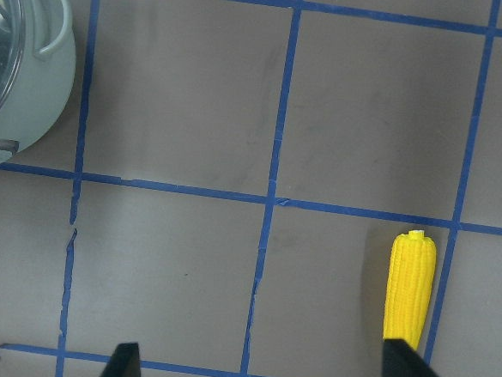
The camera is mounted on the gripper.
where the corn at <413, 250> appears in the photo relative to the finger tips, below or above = above
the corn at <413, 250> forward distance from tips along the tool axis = 30.3 cm
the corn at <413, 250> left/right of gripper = right
